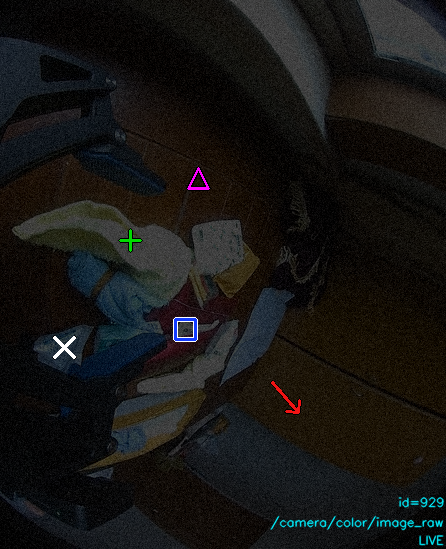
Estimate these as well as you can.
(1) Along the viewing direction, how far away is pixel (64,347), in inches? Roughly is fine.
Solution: around 5 inches
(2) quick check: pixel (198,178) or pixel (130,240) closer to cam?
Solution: pixel (130,240)
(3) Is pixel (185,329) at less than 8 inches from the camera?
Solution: no
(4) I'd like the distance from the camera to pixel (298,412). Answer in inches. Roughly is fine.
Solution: around 25 inches
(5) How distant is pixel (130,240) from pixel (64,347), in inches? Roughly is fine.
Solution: around 4 inches
